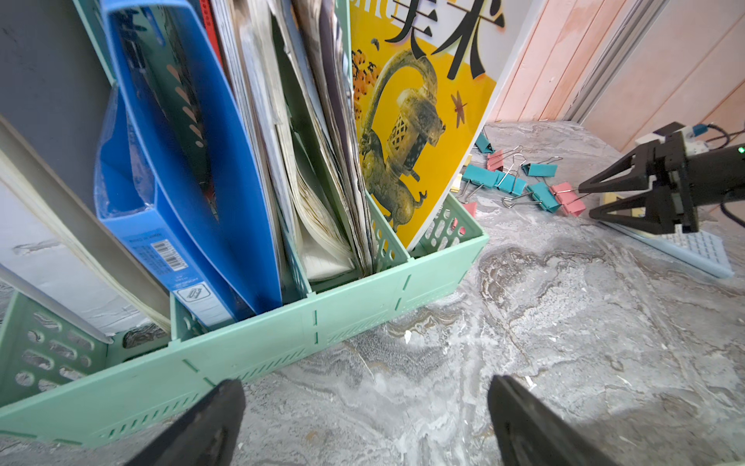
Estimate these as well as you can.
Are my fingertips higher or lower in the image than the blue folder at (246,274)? Lower
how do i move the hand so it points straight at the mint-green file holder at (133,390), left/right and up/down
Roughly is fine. Left by 5in / down by 2in
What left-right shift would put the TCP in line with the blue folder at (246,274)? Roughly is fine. Left by 3in
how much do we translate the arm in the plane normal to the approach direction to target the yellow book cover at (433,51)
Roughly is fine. Right by 2in / up by 5in
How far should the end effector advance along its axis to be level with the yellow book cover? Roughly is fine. 7in
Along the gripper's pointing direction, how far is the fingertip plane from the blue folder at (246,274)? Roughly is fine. 3in
